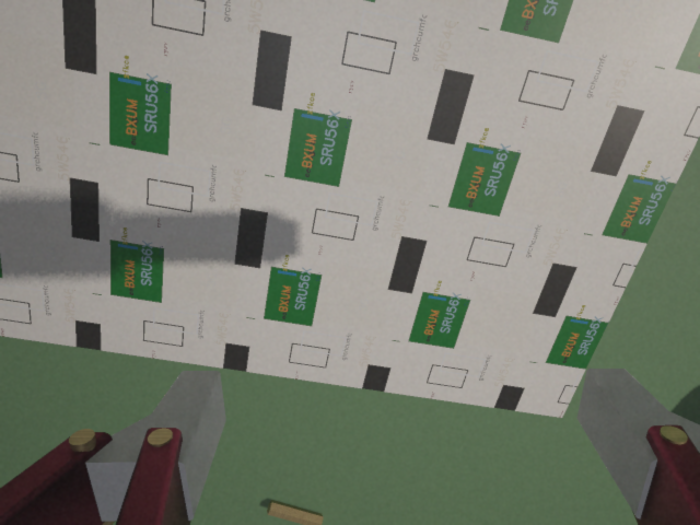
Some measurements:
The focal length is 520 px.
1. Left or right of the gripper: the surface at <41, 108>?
Left.
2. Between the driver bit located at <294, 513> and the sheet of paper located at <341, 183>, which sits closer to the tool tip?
The sheet of paper.
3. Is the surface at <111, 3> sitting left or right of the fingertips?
Left.
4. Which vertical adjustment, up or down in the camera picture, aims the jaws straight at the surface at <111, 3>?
Up.
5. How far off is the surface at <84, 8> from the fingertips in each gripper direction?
0.106 metres left; 0.090 metres up; 0.099 metres forward.
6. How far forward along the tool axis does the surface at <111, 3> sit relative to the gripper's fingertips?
0.100 metres.
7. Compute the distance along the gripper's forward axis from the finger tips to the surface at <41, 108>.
0.101 metres.
